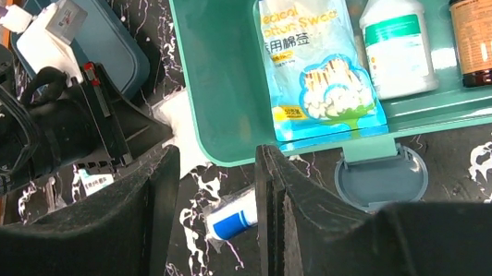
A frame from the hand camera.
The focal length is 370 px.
Input: How far forward, along the gripper's axis, is the blue-and-white pack located at <321, 89> from the tips of the jaws (centimetres)?
Output: Approx. 11.1 cm.
Input: Can you tell how far the white bottle located at <393, 18> is from the camera (centimetres)?
Output: Approx. 25.4 cm.
Input: How far must I translate sideways so my jaws align with the blue-and-white pack located at <321, 89> (centimetres)?
Output: 7.6 cm to the right.
Input: In the left-right direction, how far is the white bottle located at <393, 18> from the fingers (centimetres)?
Output: 12.0 cm to the right.
